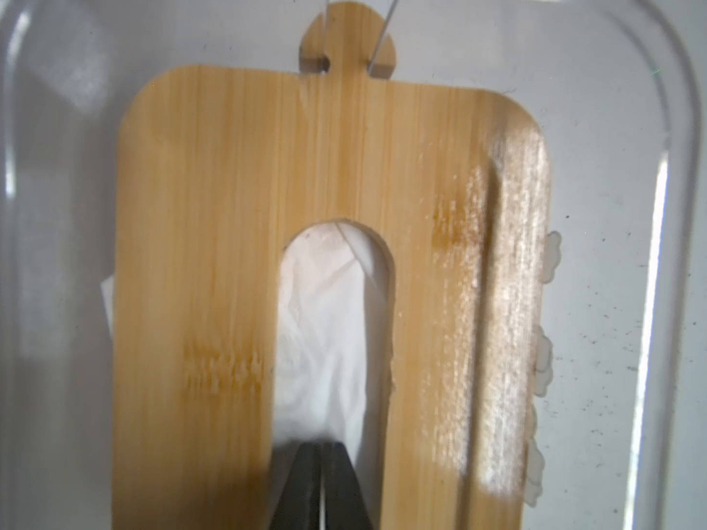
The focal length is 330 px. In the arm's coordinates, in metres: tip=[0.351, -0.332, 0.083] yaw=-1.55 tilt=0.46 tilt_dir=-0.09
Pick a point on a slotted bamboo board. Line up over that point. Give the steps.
Slotted bamboo board: at (255, 154)
Spot straight below the gripper: (325, 456)
Gap right in the image: about -0.019 m
Gap up in the image: about 0.080 m
Image right, in the arm's axes = (cos(yaw), sin(yaw)) = (cos(-1.55), sin(-1.55)) = (0.021, -1.000)
Image up, in the arm's axes = (-sin(yaw), cos(yaw)) = (1.000, 0.021)
Move = gap right * image right + gap up * image up = -0.019 * (0.021, -1.000) + 0.080 * (1.000, 0.021) = (0.080, 0.021) m
Goal = tip + move = (0.351, -0.332) + (0.080, 0.021) = (0.431, -0.311) m
Distance to move = sqrt(0.080^2 + 0.021^2) = 0.083 m
Lined up before moving (within 0.02 m)? 0.083 >= 0.02, so no
